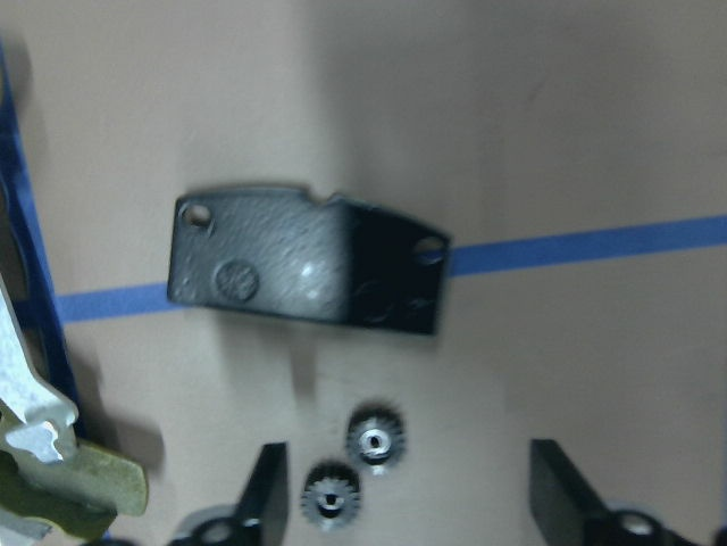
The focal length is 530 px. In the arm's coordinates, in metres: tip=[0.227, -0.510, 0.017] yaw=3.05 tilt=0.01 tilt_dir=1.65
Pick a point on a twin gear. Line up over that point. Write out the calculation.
Twin gear: pixel (331, 496)
Where the gripper would land: (401, 426)
Gap right in the picture ≈ -0.027 m
Gap up in the picture ≈ -0.026 m
Picture right, in the arm's axes = (cos(yaw), sin(yaw)) = (cos(3.05), sin(3.05)) = (-0.996, 0.091)
Picture up, in the arm's axes = (-sin(yaw), cos(yaw)) = (-0.091, -0.996)
Move = gap right * picture right + gap up * picture up = -0.027 * (-0.996, 0.091) + (-0.026) * (-0.091, -0.996) = (0.029, 0.023) m
New position = tip + move = (0.227, -0.510) + (0.029, 0.023) = (0.256, -0.487) m
Length of the move = sqrt(0.029^2 + 0.023^2) = 0.037 m
Lined up already (within 0.02 m)? 0.037 >= 0.02, so no
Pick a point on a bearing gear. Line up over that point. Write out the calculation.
Bearing gear: pixel (374, 435)
Where the gripper would land: (401, 426)
Gap right in the picture ≈ -0.010 m
Gap up in the picture ≈ -0.003 m
Picture right, in the arm's axes = (cos(yaw), sin(yaw)) = (cos(3.05), sin(3.05)) = (-0.996, 0.091)
Picture up, in the arm's axes = (-sin(yaw), cos(yaw)) = (-0.091, -0.996)
Move = gap right * picture right + gap up * picture up = -0.010 * (-0.996, 0.091) + (-0.003) * (-0.091, -0.996) = (0.010, 0.002) m
New position = tip + move = (0.227, -0.510) + (0.010, 0.002) = (0.237, -0.508) m
Length of the move = sqrt(0.010^2 + 0.002^2) = 0.010 m
Lined up already (within 0.02 m)? 0.010 < 0.02, so yes
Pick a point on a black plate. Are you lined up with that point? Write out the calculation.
Black plate: pixel (308, 259)
Where the gripper would land: (401, 426)
Gap right in the picture ≈ -0.030 m
Gap up in the picture ≈ 0.062 m
Picture right, in the arm's axes = (cos(yaw), sin(yaw)) = (cos(3.05), sin(3.05)) = (-0.996, 0.091)
Picture up, in the arm's axes = (-sin(yaw), cos(yaw)) = (-0.091, -0.996)
Move = gap right * picture right + gap up * picture up = -0.030 * (-0.996, 0.091) + 0.062 * (-0.091, -0.996) = (0.024, -0.064) m
New position = tip + move = (0.227, -0.510) + (0.024, -0.064) = (0.251, -0.574) m
Length of the move = sqrt(0.024^2 + (-0.064)^2) = 0.068 m
Lined up (within 0.02 m)? 0.068 >= 0.02, so no
